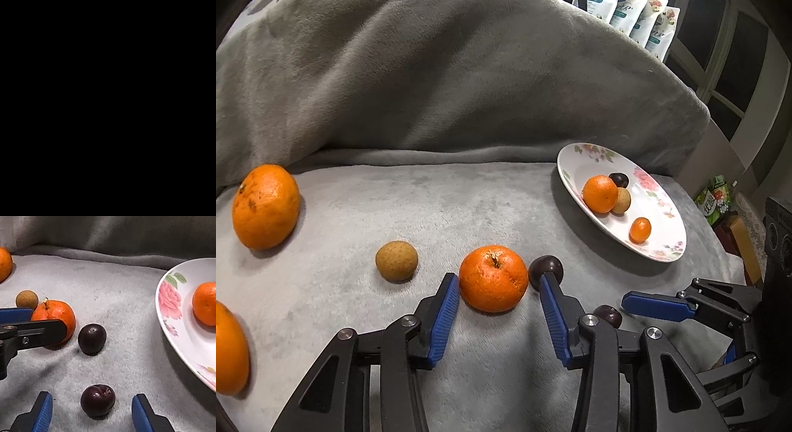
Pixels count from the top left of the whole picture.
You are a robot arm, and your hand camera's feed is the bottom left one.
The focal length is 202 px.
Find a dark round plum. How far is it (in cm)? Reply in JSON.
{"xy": [98, 400], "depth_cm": 12.2}
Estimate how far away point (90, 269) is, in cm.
25.0
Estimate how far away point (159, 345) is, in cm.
16.0
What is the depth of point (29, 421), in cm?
8.9
